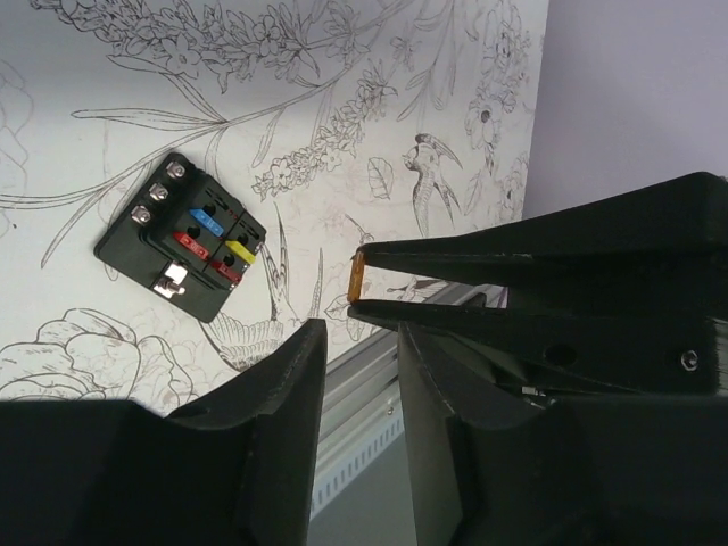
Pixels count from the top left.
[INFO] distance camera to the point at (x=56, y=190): 205 mm
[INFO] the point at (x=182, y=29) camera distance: 232 mm
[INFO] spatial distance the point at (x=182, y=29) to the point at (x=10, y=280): 151 mm
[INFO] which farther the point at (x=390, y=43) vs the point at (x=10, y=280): the point at (x=390, y=43)
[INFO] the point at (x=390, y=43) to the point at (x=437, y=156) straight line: 132 mm
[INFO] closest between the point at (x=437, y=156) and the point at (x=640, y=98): the point at (x=437, y=156)
